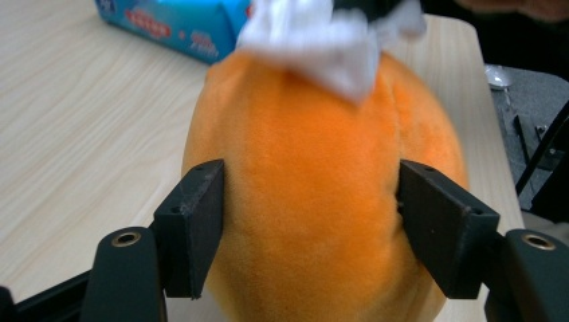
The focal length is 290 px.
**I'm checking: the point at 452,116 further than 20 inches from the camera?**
no

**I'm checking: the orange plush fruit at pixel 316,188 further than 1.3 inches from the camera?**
yes

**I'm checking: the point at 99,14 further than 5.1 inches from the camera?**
yes

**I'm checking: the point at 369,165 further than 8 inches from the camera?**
no

